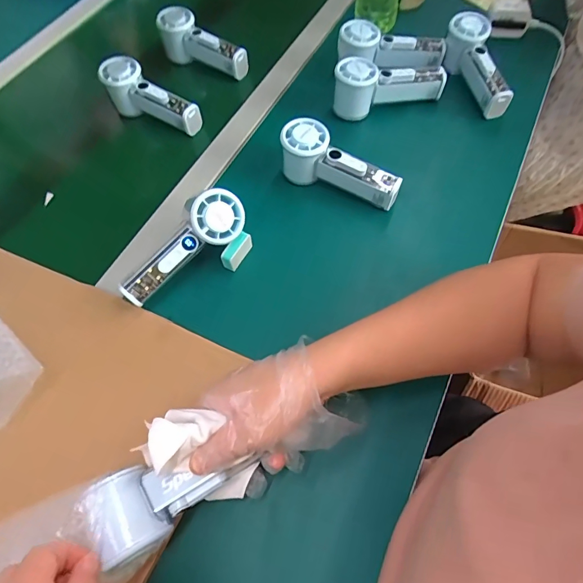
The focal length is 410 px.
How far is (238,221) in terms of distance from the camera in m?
0.44

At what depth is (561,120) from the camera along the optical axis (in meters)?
0.75

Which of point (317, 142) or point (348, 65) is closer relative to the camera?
point (317, 142)

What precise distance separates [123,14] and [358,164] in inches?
28.96

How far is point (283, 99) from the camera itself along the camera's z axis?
55.9cm

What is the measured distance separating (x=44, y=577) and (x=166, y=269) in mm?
266

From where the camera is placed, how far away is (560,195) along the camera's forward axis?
0.83 meters

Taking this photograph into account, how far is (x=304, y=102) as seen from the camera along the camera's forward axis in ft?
1.85

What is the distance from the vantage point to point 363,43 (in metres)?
0.55

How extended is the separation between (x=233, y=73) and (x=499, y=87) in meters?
0.38

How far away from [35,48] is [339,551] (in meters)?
1.08

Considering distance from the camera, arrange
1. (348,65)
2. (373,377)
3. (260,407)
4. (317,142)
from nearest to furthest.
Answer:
(260,407) < (373,377) < (317,142) < (348,65)

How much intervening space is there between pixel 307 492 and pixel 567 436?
0.23 m

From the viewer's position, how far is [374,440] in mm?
370

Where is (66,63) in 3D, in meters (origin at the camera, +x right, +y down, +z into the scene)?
(-0.538, -0.546, 1.007)

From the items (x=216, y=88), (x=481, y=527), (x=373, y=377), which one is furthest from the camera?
(x=216, y=88)

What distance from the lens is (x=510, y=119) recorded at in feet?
1.85

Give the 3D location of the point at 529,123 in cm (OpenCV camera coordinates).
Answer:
(33.9, -23.8, 57.2)

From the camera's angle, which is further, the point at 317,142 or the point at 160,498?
the point at 317,142

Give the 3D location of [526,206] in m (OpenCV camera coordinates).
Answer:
(0.519, -0.188, 0.885)

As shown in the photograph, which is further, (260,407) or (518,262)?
(518,262)

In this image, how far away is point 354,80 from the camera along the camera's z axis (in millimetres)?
511

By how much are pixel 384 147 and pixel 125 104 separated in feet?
1.26
